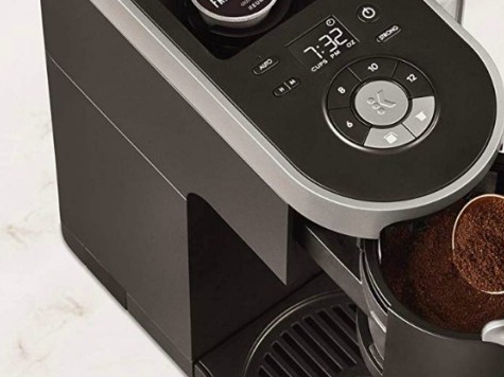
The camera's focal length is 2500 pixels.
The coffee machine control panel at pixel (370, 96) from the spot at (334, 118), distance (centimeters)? Close to 2.1 cm.
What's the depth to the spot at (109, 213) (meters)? Looks like 1.386 m.
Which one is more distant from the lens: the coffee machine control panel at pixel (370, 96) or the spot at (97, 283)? Probably the spot at (97, 283).
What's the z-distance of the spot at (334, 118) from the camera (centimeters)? Its depth is about 117.8 cm.
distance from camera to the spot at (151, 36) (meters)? 1.196 m or so.
